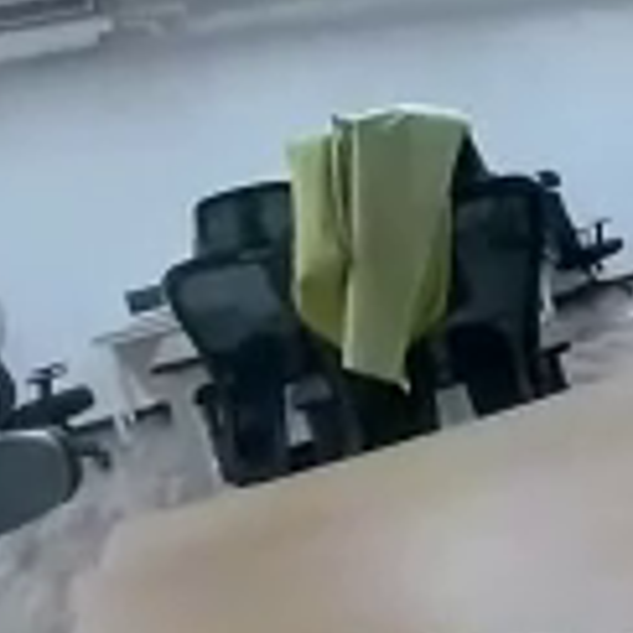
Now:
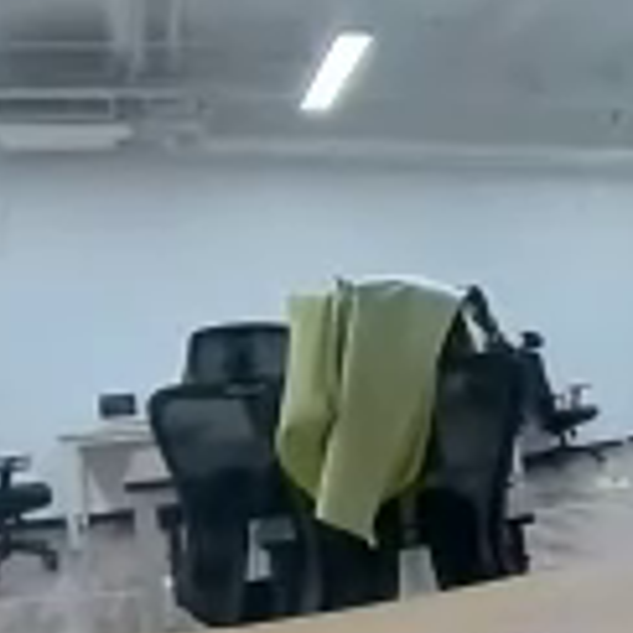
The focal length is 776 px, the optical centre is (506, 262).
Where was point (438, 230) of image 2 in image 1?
[438, 77]
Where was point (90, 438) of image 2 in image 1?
[122, 336]
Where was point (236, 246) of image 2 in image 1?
[236, 118]
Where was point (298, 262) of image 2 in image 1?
[297, 117]
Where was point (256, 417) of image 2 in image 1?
[275, 280]
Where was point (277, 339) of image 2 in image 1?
[283, 195]
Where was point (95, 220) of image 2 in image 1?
[92, 118]
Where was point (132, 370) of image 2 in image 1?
[154, 261]
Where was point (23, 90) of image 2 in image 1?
out of view
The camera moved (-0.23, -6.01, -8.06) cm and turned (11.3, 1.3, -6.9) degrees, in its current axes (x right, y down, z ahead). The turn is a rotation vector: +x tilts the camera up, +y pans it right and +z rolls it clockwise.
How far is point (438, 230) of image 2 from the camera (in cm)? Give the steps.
Match in image 1: (438, 77)
Lens distortion: small
With the camera's turn undone = (438, 77) rotated by (-11.3, -1.3, 6.9) degrees = (435, 225)
Shift in y = 225 − 230 = -5 px, too small to triangulate
Estimated depth ≈ 584.4 cm
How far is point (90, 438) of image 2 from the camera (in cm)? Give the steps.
Match in image 1: (122, 336)
Lens distortion: too large to triangulate
Estimated depth ≈ 465.3 cm
